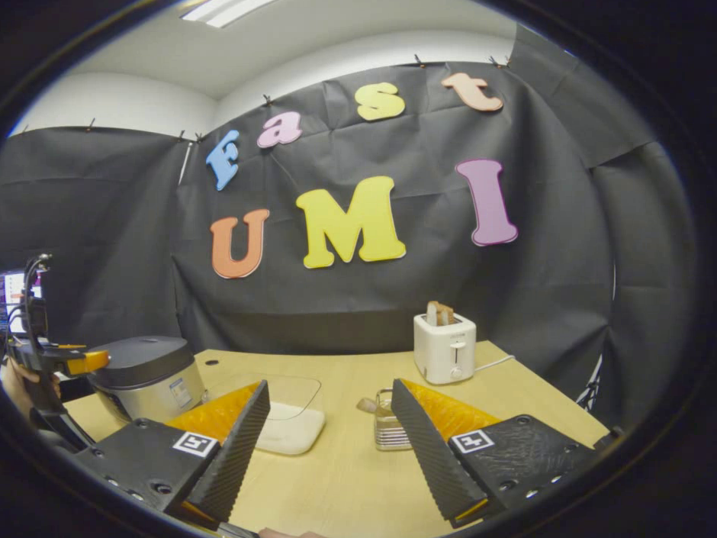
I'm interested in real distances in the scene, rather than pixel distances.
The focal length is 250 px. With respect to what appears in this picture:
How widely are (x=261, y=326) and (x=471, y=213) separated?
33.96 inches

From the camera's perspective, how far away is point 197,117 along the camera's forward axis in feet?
3.739

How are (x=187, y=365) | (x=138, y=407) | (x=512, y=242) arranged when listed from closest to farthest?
(x=138, y=407)
(x=187, y=365)
(x=512, y=242)

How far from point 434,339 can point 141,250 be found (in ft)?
3.987

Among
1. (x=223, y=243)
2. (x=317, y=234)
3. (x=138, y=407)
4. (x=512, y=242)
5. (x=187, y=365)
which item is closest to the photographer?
(x=138, y=407)

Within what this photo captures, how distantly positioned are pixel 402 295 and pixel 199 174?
1192mm

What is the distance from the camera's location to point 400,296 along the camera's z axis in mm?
766

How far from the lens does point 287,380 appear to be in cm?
61.7

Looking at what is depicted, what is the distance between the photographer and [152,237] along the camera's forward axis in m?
0.882

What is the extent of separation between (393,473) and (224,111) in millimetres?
2024

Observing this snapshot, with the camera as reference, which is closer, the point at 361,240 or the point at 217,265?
the point at 361,240

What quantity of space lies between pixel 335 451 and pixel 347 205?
0.772m

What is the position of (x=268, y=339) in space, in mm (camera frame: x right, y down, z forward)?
(-342, 304, 893)

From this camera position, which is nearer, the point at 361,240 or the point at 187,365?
the point at 187,365

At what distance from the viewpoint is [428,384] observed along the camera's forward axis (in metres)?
0.533

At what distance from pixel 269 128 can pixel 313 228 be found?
64.7 centimetres

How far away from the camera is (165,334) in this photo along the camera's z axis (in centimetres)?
88.7

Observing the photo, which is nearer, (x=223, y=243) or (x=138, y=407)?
(x=138, y=407)

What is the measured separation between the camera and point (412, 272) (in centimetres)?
75.1

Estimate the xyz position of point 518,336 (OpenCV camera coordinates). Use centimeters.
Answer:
(53.1, 22.7, 67.2)

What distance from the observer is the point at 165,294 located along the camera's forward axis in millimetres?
920

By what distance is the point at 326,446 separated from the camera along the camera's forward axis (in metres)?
0.315

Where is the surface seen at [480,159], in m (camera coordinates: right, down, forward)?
(0.397, -0.399, 0.669)
